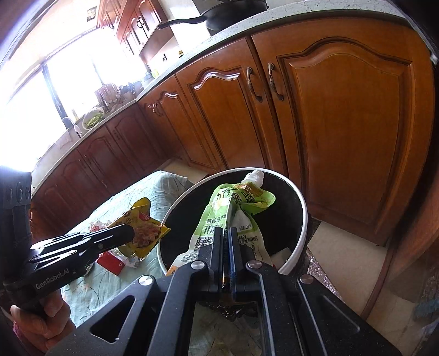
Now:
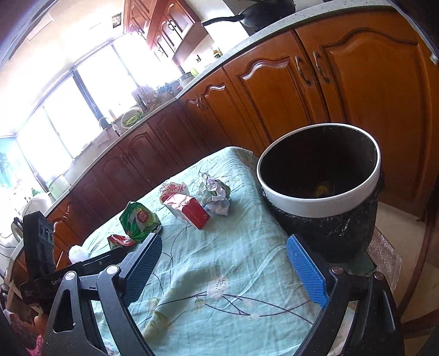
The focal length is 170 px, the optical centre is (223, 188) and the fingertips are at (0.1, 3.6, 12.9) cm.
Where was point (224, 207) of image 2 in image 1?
[131, 262]
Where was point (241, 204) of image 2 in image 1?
[147, 261]
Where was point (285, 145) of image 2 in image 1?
[202, 192]
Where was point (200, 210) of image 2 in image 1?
[114, 260]
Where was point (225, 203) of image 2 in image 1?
[132, 259]
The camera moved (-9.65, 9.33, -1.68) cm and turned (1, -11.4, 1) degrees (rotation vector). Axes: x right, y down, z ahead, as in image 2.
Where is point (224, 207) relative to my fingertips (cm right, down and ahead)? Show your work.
Match in image 1: (131, 262)
Lens distortion: too large to triangulate
Estimated depth ≈ 25.6 cm
Right of the camera = (x − centre x) × depth / focal length = (224 − 223) × 25.6 / 170 = 0.2 cm
Down from the camera = (y − centre y) × depth / focal length = (207 − 188) × 25.6 / 170 = 2.9 cm
Offset = (right, down, depth) − fingertips = (0.2, 2.9, 25.6) − (0.1, 3.6, 12.9) = (0.1, -0.7, 12.7) cm
Between the fingers? no
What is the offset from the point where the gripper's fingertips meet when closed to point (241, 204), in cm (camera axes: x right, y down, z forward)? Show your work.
Match in image 1: (147, 261)
Lens distortion: too large to triangulate
Estimated depth ≈ 25.8 cm
Right of the camera ≈ 2.9 cm
Down from the camera ≈ 2.5 cm
Offset = (right, down, depth) − fingertips = (2.9, 2.5, 25.8) − (0.1, 3.6, 12.9) = (2.8, -1.1, 12.9) cm
Between the fingers? no
